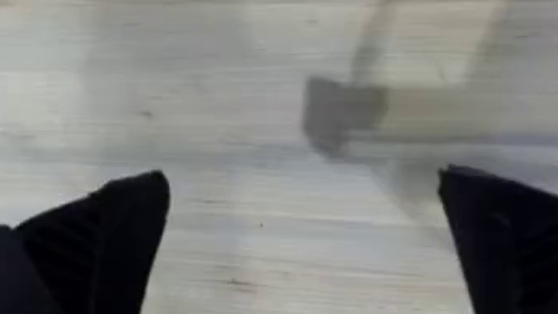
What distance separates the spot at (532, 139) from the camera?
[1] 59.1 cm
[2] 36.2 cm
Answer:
2
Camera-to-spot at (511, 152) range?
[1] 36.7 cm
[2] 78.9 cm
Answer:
1
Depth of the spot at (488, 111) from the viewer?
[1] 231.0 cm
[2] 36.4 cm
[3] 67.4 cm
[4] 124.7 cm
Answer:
2
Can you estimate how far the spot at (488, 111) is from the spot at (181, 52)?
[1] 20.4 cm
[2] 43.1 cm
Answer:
1
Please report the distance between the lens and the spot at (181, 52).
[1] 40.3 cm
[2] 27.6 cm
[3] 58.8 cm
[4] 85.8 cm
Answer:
1
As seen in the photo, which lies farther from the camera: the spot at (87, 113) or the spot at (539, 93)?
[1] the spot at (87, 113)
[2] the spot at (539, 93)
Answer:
1
